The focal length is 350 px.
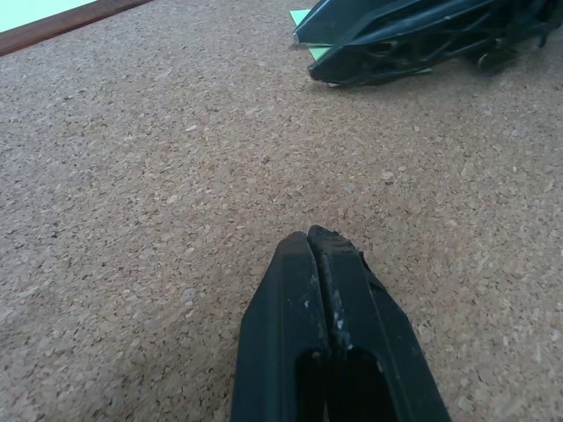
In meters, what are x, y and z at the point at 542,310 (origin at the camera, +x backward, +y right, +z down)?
(-0.096, 0.073, 0.028)

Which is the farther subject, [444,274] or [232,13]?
[232,13]

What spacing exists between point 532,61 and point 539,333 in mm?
144

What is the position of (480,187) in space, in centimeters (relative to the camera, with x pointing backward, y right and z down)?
(-12.1, 7.0, -0.9)

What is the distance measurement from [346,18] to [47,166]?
14.3 cm

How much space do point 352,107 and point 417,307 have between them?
87 mm

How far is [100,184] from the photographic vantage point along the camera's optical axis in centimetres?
12.2

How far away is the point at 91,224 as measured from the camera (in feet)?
0.366

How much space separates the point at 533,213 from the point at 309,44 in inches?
4.96

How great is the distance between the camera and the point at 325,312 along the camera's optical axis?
66 mm

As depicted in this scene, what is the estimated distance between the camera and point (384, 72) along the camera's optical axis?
0.148 meters

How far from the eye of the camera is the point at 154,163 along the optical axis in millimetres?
127

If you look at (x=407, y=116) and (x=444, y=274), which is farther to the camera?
(x=407, y=116)

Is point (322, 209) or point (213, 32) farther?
point (213, 32)

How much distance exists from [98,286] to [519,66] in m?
0.205

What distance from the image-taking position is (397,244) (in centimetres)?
10.8

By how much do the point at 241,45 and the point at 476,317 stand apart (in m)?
0.159

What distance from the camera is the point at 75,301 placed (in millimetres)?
97

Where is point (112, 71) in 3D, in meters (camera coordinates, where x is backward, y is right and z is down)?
(-0.162, -0.080, -0.067)

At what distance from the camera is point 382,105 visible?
14.8cm

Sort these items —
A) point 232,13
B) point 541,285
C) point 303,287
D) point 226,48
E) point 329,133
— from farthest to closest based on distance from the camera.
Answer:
point 232,13
point 226,48
point 329,133
point 541,285
point 303,287

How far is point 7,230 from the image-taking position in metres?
0.110

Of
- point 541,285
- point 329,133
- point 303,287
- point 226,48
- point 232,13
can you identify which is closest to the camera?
point 303,287
